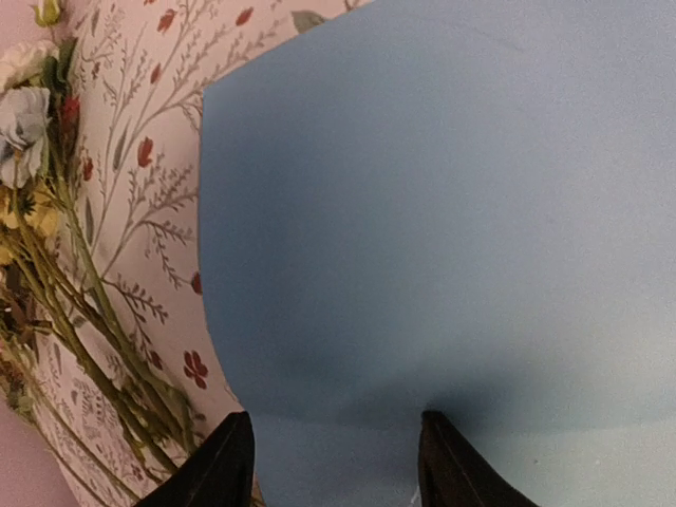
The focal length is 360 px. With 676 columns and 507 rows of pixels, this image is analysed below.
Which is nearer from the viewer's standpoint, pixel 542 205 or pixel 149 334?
pixel 542 205

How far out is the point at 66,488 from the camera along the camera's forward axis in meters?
0.33

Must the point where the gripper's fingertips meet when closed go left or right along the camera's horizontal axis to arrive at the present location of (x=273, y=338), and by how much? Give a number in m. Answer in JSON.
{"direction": "left", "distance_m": 0.021}

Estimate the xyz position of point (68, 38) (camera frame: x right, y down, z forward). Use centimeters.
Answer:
(-24.9, -19.7, 23.3)

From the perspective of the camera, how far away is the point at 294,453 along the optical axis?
117 mm

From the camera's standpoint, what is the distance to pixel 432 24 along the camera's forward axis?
0.09 m

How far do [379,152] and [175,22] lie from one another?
0.450 feet

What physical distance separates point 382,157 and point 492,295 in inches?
1.89

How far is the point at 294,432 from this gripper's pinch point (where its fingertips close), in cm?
3.1

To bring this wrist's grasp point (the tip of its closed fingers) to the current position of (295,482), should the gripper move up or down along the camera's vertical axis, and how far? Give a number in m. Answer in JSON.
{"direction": "down", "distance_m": 0.037}

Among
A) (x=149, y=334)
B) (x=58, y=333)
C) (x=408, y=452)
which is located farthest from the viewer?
(x=58, y=333)

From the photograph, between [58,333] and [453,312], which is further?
[58,333]

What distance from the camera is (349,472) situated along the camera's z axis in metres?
0.11

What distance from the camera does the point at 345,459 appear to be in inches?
4.21

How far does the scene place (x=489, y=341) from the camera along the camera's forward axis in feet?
0.28

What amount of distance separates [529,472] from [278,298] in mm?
97

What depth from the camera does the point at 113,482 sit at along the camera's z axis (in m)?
0.21

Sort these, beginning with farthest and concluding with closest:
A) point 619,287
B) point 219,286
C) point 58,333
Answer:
point 58,333 → point 219,286 → point 619,287

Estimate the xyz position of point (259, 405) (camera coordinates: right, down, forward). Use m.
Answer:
(-0.028, 0.058, 0.124)

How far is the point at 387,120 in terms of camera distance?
0.10 metres

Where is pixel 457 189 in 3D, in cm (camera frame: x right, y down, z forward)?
(3.2, -1.5, 9.0)

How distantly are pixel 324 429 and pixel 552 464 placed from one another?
0.242ft

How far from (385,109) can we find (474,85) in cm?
2.7

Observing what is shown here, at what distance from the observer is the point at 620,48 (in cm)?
6.5

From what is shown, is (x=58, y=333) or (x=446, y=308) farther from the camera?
(x=58, y=333)

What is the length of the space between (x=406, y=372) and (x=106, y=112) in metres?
0.22

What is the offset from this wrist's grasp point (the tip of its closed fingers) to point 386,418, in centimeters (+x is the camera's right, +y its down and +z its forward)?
(1.5, 0.0, 0.6)
